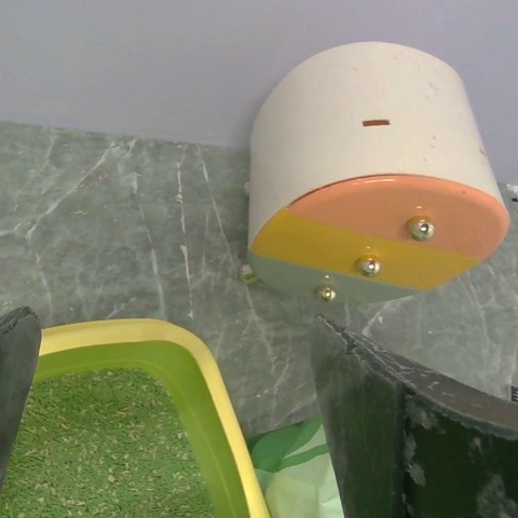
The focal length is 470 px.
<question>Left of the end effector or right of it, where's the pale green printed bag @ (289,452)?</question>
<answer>Right</answer>
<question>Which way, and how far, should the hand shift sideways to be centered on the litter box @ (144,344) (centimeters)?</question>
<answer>3cm left</answer>
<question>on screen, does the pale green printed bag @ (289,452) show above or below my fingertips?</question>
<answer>Below</answer>
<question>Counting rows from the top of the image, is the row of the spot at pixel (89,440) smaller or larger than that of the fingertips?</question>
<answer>Larger</answer>
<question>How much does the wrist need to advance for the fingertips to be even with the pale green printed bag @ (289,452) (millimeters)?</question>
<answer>46mm</answer>
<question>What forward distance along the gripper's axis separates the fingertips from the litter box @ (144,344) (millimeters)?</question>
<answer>98mm</answer>
